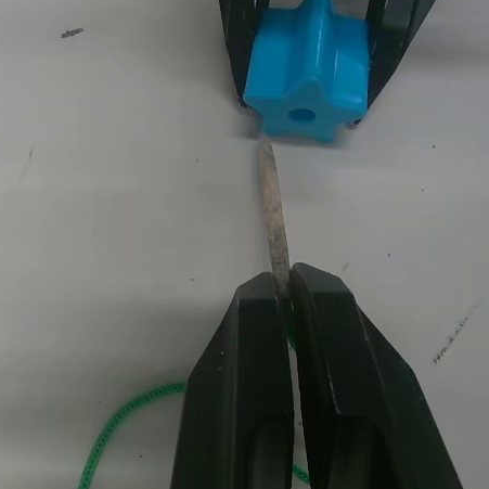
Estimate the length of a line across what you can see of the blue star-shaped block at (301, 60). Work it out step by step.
Actual size: about 3.2 cm
Endpoints: (252, 54), (368, 69)
Size in the image = sqrt((368 - 252)^2 + (69 - 54)^2) = 117 px
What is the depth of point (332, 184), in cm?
13.1
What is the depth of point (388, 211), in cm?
12.9
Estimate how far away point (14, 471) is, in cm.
11.0
